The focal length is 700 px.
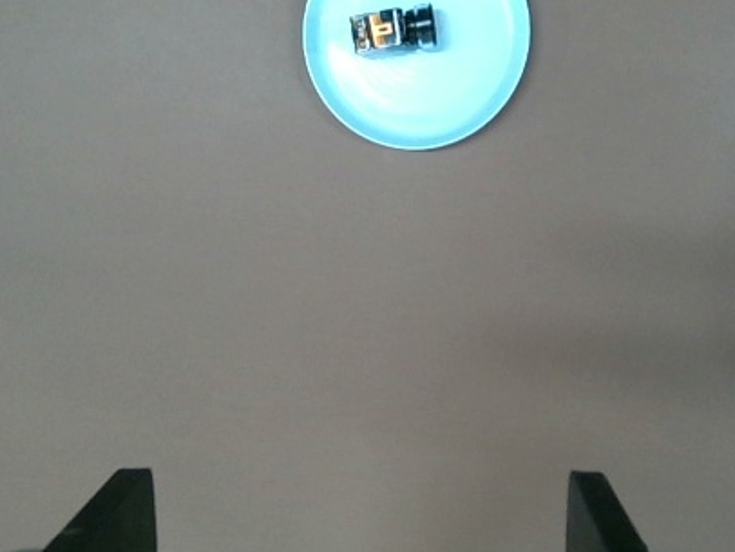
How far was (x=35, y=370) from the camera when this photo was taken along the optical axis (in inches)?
27.30

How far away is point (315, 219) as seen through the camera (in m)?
0.622

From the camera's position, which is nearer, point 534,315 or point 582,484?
point 582,484

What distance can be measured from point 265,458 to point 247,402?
0.187 ft

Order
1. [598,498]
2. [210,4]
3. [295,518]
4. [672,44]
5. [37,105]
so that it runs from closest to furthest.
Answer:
1. [598,498]
2. [672,44]
3. [210,4]
4. [37,105]
5. [295,518]

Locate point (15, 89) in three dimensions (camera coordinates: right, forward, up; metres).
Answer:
(-0.317, 0.640, 0.169)

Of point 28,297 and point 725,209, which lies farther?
point 28,297

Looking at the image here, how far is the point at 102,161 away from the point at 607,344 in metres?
0.479

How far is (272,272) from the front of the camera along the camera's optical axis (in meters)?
0.638

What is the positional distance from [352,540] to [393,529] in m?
0.042

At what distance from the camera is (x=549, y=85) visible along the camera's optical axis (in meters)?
0.570

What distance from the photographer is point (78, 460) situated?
70.6 centimetres

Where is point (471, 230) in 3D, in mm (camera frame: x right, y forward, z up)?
(90, 603, 39)

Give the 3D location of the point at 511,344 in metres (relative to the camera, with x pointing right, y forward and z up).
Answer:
(0.128, 0.618, -0.060)

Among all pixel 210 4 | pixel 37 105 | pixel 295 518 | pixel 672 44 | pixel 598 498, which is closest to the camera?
pixel 598 498

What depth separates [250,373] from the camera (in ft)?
2.167

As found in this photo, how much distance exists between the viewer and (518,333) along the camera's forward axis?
615 mm

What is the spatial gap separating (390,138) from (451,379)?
22.1 centimetres

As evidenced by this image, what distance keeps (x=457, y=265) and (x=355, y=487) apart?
0.764 feet

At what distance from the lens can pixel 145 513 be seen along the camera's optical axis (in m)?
0.153

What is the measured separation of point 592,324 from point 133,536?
0.520 m

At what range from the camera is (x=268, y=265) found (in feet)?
2.090

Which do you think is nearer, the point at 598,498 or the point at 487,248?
the point at 598,498
